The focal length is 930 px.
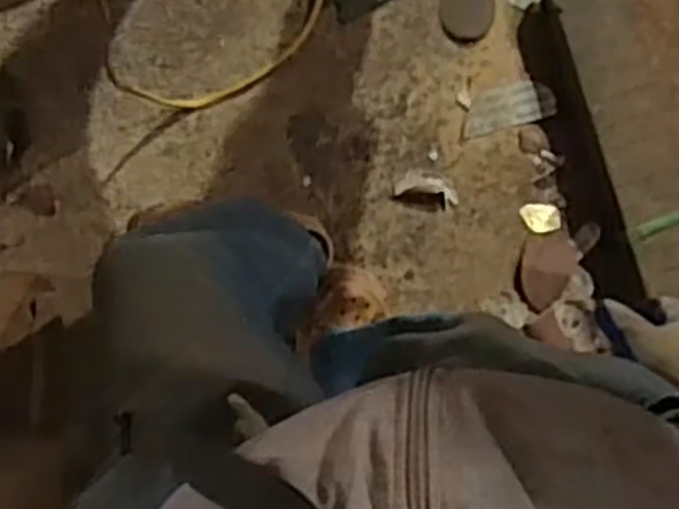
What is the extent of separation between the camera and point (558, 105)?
1.30m

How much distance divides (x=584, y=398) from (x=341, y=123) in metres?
0.92

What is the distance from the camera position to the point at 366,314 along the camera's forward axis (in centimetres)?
122.9

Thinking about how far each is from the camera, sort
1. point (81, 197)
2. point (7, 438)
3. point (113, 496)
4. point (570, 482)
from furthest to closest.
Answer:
point (81, 197) → point (7, 438) → point (113, 496) → point (570, 482)

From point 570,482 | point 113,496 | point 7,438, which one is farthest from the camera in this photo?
point 7,438

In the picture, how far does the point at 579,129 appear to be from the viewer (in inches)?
50.67

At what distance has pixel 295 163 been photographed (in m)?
1.27

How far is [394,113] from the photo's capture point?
129.8 cm

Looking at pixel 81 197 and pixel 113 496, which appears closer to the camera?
pixel 113 496

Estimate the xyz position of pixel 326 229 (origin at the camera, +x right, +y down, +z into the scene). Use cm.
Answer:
(-1.7, -3.4, 125.8)

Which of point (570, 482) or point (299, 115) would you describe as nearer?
point (570, 482)

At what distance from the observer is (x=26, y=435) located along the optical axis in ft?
3.62

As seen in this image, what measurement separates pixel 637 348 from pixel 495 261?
2.465 feet

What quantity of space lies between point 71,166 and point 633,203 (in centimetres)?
76.2

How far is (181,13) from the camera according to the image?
1261 mm

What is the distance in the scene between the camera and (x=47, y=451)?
3.629 ft

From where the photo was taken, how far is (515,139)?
1320mm

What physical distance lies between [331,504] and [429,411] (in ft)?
0.19

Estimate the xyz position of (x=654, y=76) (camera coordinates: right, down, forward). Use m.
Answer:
(0.447, -0.254, 1.307)

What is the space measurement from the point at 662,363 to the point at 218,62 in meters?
0.86

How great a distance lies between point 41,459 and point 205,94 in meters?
0.52

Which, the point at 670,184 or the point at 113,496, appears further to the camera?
the point at 670,184

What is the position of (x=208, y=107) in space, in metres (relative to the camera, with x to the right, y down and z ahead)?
(-0.178, -0.201, 1.263)
